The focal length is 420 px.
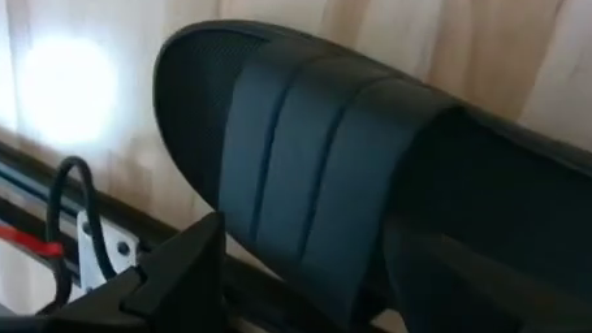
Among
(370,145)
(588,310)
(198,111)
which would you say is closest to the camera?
(588,310)

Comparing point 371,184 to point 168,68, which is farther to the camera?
point 168,68

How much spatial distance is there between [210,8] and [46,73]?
0.122m

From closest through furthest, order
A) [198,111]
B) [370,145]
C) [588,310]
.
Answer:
[588,310] → [370,145] → [198,111]

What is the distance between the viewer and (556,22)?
0.532ft

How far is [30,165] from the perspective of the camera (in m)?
0.271

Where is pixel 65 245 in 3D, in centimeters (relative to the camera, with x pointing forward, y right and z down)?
(27.2, -15.4, 5.3)

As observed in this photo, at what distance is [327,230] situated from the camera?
15.7 cm

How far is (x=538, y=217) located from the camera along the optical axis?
0.163 meters

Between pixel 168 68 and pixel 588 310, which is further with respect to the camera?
pixel 168 68

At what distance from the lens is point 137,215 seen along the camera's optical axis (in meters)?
0.252

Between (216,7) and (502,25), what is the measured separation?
126 mm

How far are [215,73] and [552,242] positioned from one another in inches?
6.19

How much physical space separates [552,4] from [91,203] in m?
0.245

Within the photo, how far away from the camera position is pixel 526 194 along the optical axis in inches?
6.41

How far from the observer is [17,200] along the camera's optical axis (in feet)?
0.936

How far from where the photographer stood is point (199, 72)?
20.3cm

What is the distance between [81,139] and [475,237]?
22.4 centimetres

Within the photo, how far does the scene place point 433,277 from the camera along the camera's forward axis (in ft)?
0.266

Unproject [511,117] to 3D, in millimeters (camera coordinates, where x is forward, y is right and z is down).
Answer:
(176, 87, -20)

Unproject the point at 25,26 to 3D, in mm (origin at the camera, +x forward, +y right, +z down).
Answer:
(243, -165, -85)

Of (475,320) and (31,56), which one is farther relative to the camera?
(31,56)

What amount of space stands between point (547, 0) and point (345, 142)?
0.095m
